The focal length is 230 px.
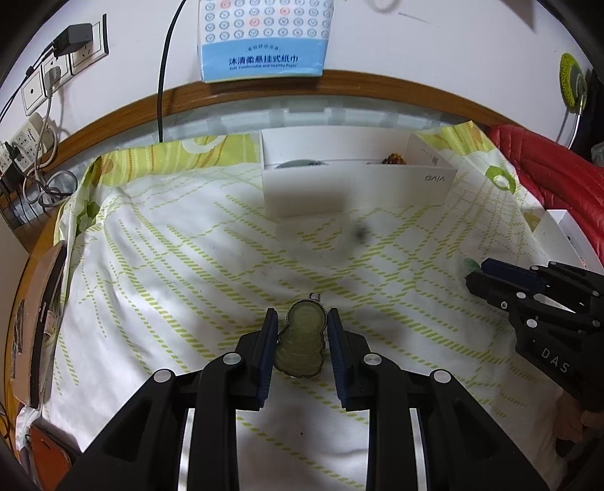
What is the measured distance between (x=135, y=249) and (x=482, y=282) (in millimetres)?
278

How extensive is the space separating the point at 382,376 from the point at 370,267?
10.2 centimetres

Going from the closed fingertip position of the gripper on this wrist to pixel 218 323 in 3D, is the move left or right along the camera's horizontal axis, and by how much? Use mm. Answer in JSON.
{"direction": "left", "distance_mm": 51}

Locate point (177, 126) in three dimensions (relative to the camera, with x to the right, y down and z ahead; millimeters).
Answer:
(-198, -207, 286)

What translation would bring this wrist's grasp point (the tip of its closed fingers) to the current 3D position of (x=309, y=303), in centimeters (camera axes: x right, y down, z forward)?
(0.4, -0.9, -0.2)

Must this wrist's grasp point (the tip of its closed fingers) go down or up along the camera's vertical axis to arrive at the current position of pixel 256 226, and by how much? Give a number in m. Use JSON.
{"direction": "up", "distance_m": 0.059}

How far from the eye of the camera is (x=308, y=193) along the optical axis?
17.8 cm

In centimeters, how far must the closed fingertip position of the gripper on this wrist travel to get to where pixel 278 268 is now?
4.3

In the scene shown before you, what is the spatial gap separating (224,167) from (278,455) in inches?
10.78

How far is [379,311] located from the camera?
139mm

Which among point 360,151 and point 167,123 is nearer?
point 360,151

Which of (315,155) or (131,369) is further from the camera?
(315,155)

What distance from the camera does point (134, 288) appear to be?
0.465 ft

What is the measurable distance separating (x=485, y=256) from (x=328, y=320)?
172 mm

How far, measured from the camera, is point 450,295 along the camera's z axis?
0.145m

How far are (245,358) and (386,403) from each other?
53 millimetres

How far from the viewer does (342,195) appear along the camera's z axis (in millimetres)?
185

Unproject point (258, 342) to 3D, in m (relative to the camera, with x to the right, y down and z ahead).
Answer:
(-0.018, 0.035, 0.089)

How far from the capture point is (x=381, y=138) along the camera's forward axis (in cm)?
23.9

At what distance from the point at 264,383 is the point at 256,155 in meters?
0.256

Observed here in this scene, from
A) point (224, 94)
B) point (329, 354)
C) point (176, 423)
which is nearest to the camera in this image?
point (176, 423)

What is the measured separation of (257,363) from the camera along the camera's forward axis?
77 mm

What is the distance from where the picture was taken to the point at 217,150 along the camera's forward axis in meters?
0.262

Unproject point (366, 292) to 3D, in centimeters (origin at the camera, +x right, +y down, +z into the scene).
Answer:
(4.2, 2.4, 14.7)

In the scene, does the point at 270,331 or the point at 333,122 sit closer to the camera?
the point at 270,331

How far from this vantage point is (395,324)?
0.434ft

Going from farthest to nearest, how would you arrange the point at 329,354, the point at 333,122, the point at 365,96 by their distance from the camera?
the point at 333,122
the point at 365,96
the point at 329,354
